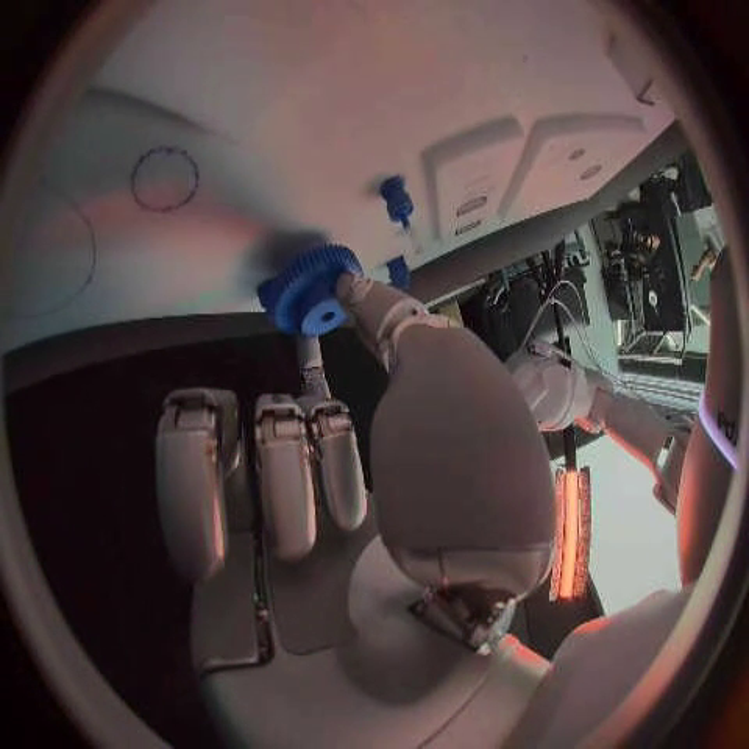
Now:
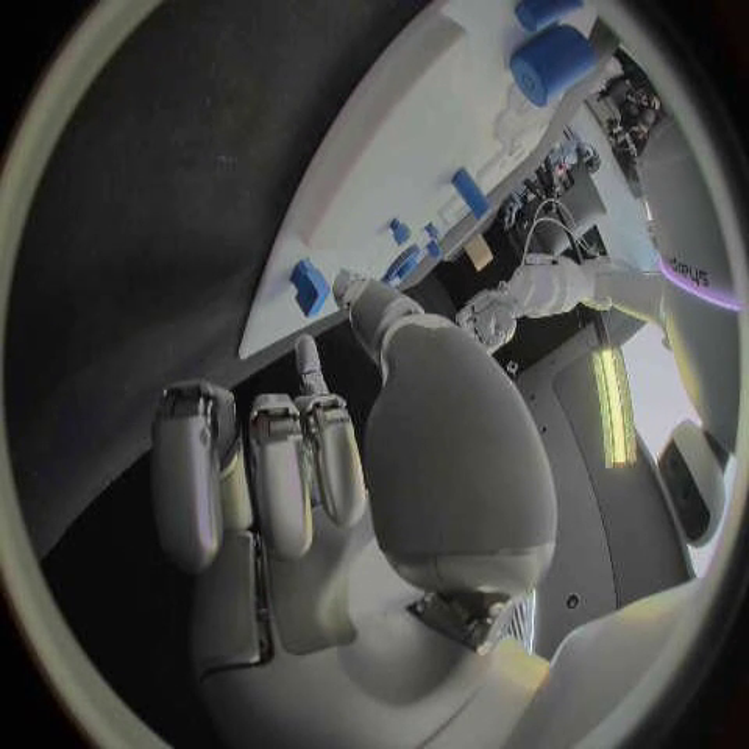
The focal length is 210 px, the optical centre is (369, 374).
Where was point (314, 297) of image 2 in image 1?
moved
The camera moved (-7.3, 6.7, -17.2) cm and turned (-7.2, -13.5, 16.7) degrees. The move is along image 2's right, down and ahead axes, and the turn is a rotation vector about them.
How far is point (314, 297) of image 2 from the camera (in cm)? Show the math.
Same point in image 1: it moved, so can't triangulate
Depth ≈ 12.2 cm
